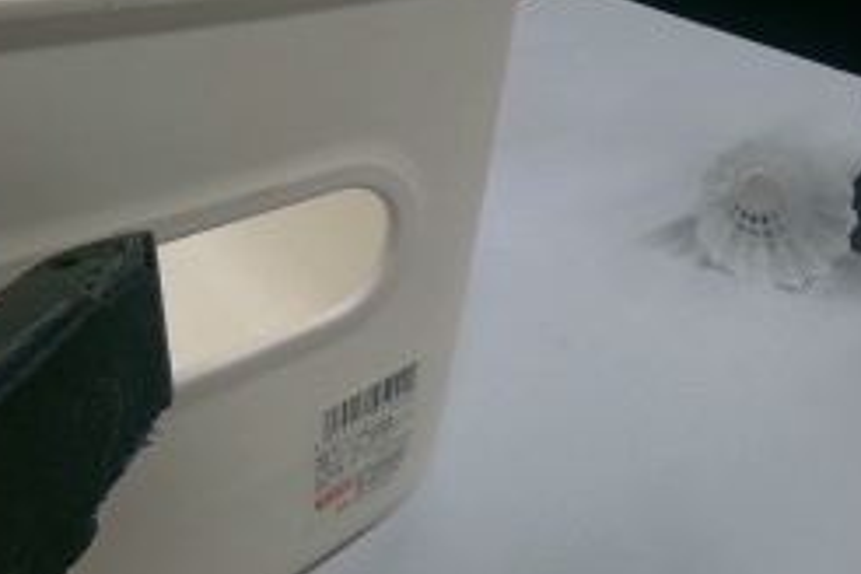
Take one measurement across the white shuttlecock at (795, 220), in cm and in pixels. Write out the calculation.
Physical size: about 6.6 cm
Edges: (702, 197), (848, 234)
Size in the image = sqrt((848 - 702)^2 + (234 - 197)^2) = 151 px
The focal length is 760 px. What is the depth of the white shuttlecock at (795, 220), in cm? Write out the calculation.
Distance = focal length * physical size / size in the image = 760 * 6.6 / 151 = 33.2 cm
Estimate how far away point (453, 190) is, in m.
0.169
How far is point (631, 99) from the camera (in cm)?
50.6
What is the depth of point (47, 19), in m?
0.095
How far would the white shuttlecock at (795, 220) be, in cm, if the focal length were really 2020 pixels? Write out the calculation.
Distance = focal length * physical size / size in the image = 2020 * 6.6 / 151 = 88.3 cm
